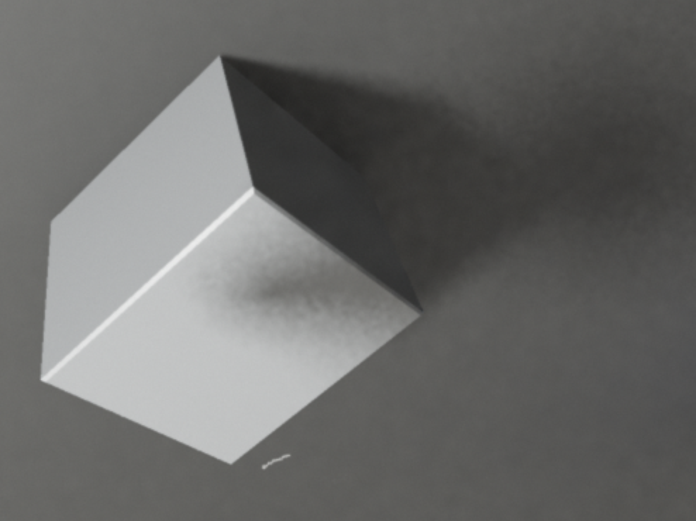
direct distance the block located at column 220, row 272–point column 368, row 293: 2.6 centimeters
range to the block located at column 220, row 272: 13.0 centimeters
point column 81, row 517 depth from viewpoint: 23.4 centimeters
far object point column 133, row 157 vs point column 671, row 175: point column 671, row 175
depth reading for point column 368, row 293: 14.1 centimeters
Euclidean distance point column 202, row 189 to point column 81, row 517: 14.2 centimeters
